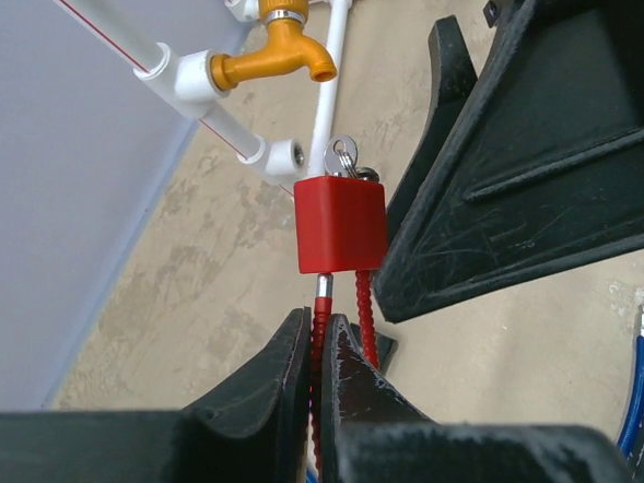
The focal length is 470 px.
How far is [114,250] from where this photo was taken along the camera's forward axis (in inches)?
30.68

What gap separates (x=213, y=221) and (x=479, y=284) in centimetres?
63.7

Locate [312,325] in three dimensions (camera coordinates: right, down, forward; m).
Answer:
(-0.003, 0.024, 0.134)

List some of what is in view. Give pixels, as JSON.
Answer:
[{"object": "red cable shackle", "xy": [319, 304]}]

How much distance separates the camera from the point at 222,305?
663mm

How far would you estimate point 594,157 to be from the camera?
0.111 metres

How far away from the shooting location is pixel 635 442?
420mm

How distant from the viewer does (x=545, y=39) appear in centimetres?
11.4

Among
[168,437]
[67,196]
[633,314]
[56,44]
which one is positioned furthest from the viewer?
[67,196]

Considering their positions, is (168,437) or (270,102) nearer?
(168,437)

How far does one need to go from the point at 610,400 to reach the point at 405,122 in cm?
40.8

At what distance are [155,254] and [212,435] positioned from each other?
74.9 centimetres

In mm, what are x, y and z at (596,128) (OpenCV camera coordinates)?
(68, -28, 112)

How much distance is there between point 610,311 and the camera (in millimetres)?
464

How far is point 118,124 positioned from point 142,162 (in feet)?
0.247

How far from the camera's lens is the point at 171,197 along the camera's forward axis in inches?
30.41

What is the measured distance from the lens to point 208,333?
0.658 m

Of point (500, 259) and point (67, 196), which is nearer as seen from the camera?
point (500, 259)
